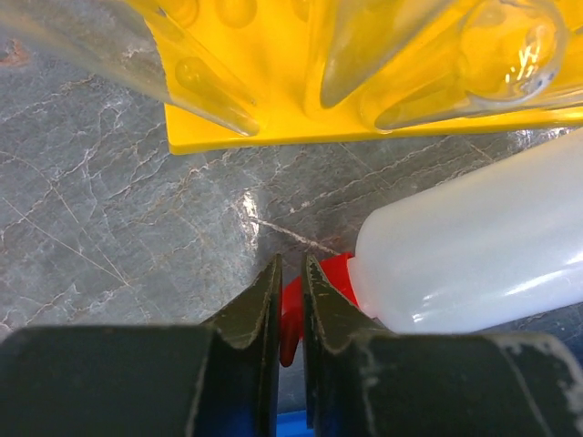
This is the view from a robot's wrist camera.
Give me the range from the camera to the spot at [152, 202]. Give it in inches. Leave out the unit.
7.0
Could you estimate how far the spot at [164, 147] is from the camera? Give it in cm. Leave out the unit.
17.2
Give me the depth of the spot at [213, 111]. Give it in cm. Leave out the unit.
11.2
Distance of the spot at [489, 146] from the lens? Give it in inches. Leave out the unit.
6.7
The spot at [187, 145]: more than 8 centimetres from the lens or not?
yes
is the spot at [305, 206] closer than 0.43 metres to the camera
yes
